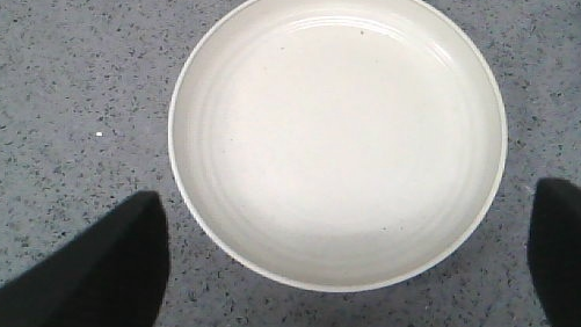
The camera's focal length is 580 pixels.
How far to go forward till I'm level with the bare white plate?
21.0 cm
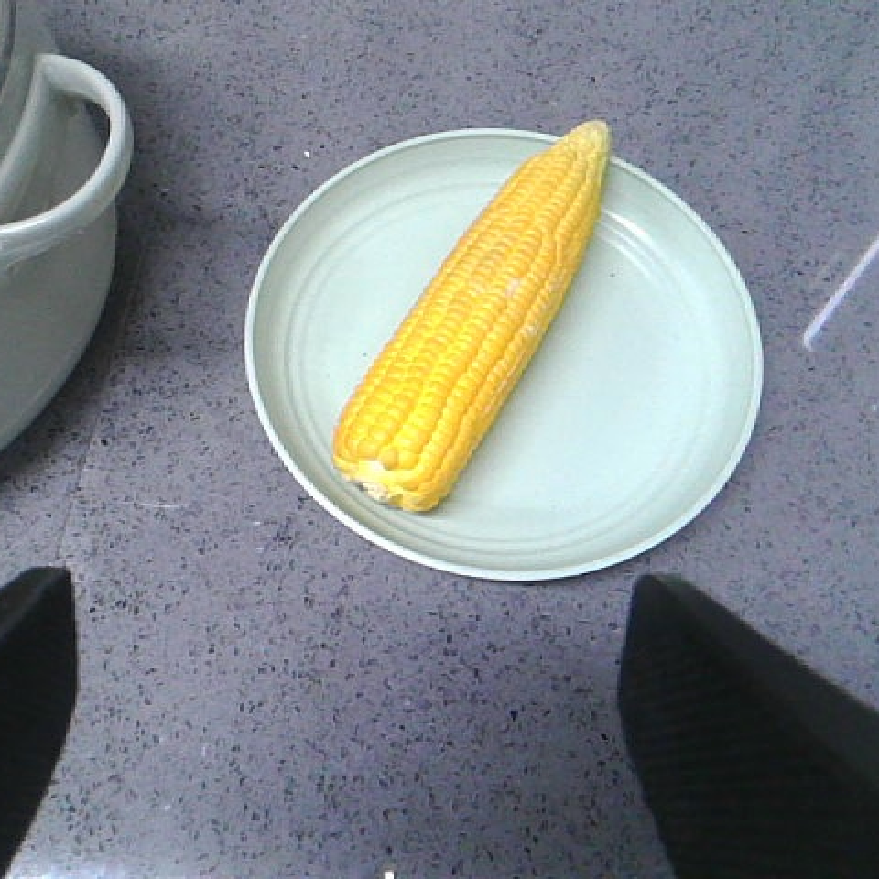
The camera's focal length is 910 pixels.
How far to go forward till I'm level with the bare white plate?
22.2 cm
